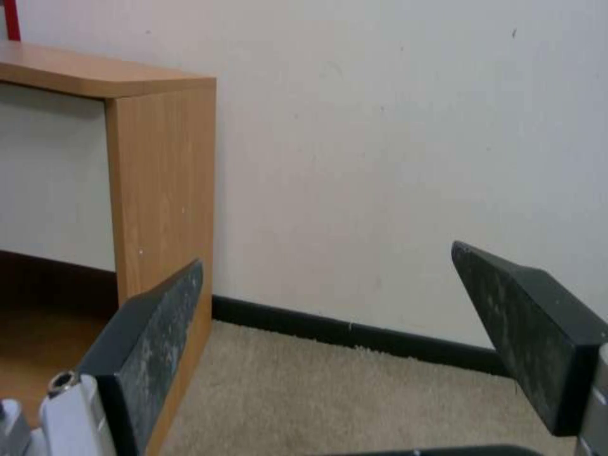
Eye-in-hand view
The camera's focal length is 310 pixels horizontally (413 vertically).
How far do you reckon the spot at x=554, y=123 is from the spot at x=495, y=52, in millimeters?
Best guess: 178 mm.

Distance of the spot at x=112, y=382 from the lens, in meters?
0.071 m.

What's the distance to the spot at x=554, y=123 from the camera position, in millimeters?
640 mm or so.

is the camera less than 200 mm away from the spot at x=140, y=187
No

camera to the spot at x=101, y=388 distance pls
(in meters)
I'd estimate 0.071 m.

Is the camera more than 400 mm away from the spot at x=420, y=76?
Yes

